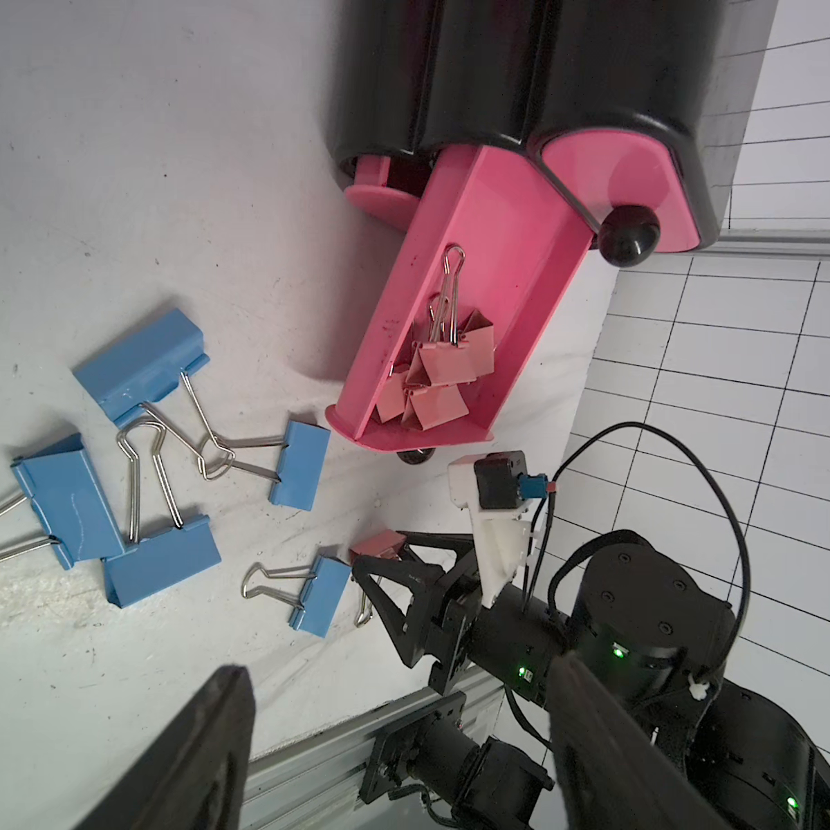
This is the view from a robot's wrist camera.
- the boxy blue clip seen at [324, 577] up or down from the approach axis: Down.
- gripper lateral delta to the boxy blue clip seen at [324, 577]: Left by 0.043 m.
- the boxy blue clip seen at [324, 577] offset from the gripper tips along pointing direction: 0.197 m.
